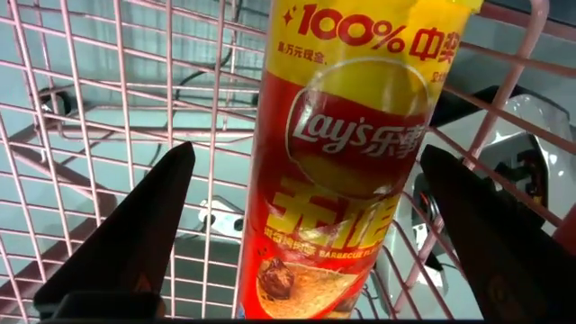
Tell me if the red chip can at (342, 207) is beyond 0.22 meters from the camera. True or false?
False.

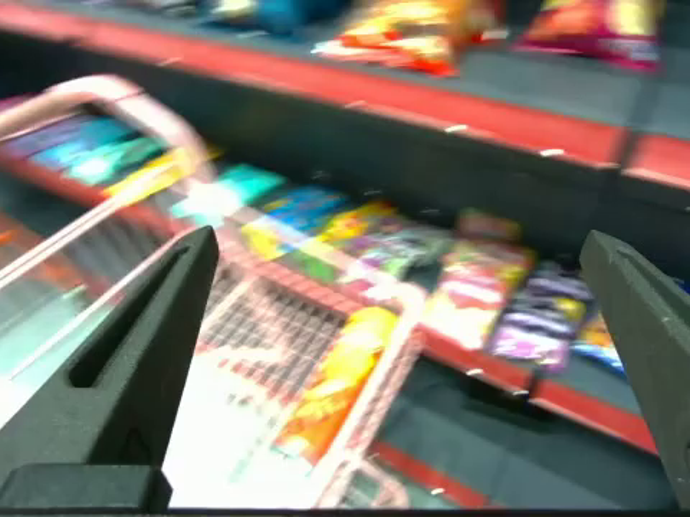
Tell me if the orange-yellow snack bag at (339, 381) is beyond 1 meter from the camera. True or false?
False.

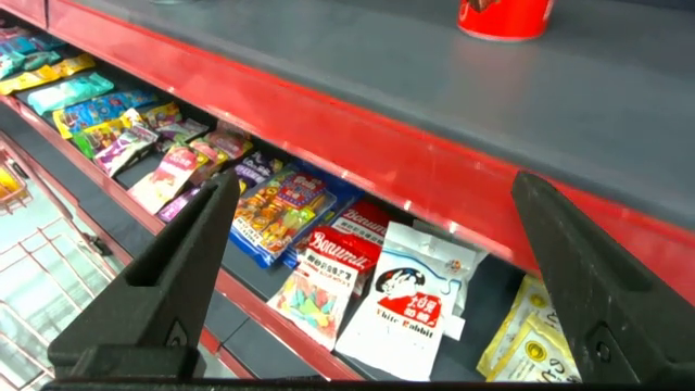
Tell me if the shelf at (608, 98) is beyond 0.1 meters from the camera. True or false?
True.

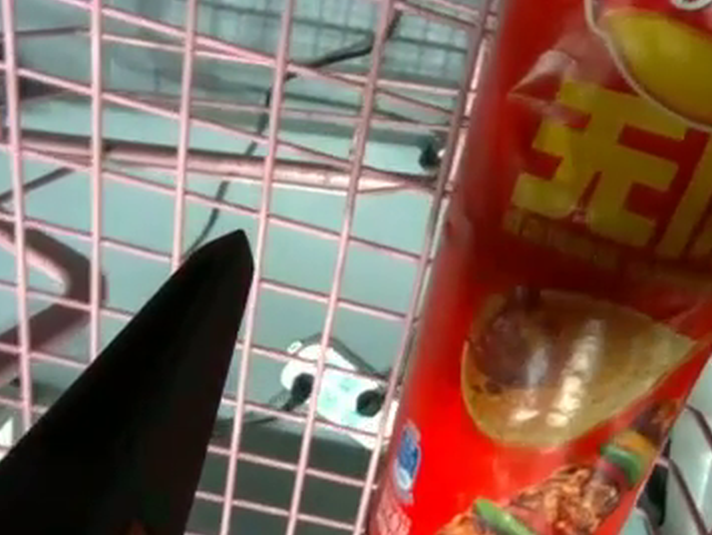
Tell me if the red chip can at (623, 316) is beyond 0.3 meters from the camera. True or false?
False.

